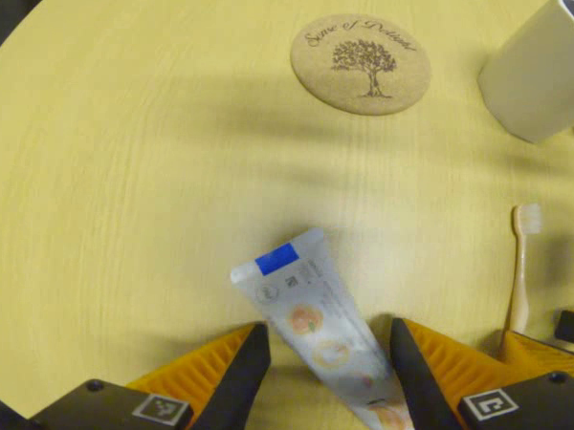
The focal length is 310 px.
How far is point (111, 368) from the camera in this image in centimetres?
14.9

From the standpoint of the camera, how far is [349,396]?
12.7 cm

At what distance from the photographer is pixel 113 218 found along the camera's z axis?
16.1 cm

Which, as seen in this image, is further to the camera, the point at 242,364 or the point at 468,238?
the point at 468,238

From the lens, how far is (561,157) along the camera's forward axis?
0.16 m

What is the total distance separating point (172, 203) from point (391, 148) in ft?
0.42

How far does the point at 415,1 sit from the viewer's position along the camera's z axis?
0.18 metres

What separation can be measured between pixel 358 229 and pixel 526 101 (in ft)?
0.47

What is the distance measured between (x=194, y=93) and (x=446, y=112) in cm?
16.2

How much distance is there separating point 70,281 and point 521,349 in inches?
10.54

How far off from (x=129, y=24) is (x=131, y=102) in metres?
0.10

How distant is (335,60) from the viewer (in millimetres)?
172

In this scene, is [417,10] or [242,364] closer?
[242,364]

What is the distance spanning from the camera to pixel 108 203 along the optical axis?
0.534 feet

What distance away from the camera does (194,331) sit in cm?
15.2

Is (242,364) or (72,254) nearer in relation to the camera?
(242,364)

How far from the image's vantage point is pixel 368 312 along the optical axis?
0.15 meters

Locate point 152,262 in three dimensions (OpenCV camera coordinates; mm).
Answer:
(-75, 31, 158)

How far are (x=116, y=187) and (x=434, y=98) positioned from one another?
210 millimetres

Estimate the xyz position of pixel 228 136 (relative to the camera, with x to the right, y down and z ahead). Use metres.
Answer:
(-0.034, -0.050, 0.167)

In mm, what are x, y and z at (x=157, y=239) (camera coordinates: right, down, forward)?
(-72, 16, 159)
